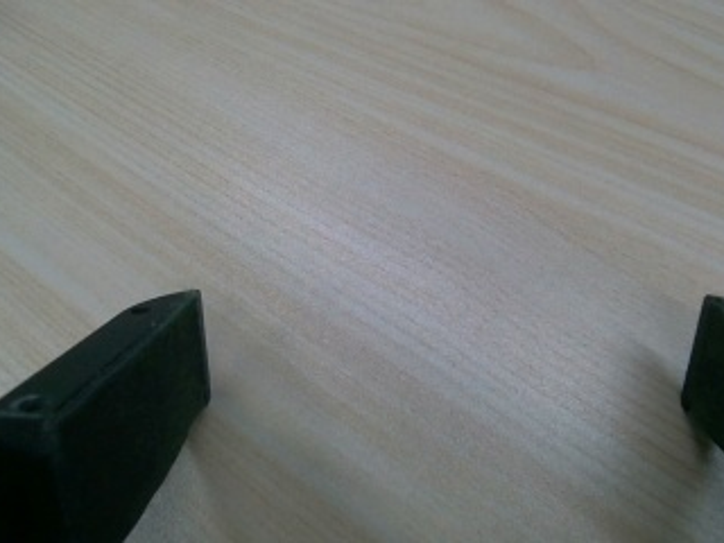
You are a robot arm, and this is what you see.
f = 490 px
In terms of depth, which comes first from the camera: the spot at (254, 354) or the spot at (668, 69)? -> spot at (254, 354)
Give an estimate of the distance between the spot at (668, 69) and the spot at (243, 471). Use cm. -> 15.2
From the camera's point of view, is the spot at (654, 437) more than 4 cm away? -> yes
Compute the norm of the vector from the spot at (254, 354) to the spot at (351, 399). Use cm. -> 2.3
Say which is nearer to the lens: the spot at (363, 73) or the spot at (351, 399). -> spot at (351, 399)
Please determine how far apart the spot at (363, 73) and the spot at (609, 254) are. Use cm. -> 8.3
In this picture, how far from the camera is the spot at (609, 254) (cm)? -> 11.0
